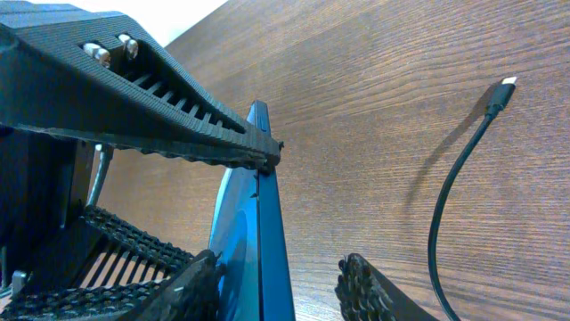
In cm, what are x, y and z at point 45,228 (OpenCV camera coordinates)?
(-10.4, 3.0, 12.6)

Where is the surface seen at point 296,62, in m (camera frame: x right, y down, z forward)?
(0.016, -0.112, 0.336)

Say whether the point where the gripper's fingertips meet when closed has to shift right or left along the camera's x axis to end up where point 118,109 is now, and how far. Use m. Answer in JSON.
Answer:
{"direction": "left", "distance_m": 0.040}

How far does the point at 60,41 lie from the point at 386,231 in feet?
0.733

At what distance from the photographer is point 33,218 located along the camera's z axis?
4.45 inches

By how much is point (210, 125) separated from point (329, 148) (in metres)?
0.203

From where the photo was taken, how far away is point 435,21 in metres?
0.237

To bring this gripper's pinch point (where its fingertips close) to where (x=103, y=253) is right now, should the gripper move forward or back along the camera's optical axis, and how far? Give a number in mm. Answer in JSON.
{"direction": "forward", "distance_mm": 42}

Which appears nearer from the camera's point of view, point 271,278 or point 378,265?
point 271,278

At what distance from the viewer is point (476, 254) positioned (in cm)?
18.4

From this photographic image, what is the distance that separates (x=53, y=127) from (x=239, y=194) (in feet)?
0.202

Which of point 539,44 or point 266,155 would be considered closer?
point 266,155

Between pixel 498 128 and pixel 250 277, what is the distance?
0.200 metres

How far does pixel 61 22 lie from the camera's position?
68 mm

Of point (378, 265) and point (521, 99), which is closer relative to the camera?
point (521, 99)

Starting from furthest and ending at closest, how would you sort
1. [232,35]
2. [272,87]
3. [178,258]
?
[232,35] → [272,87] → [178,258]

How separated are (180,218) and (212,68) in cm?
23.7

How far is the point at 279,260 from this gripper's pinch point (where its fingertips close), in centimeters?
2.4

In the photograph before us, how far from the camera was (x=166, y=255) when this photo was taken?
0.144 meters

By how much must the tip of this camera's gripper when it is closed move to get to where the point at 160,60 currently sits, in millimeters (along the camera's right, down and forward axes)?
(-43, -70, 6)

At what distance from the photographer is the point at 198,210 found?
0.398 meters

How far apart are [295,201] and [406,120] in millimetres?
128

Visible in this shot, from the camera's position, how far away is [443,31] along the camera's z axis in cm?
23.1

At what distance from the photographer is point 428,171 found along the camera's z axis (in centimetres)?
21.4

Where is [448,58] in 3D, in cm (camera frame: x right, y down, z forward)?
(13.0, -7.9, 22.4)

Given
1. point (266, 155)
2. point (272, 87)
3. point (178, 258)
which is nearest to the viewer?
point (266, 155)

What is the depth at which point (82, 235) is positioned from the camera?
0.135 m
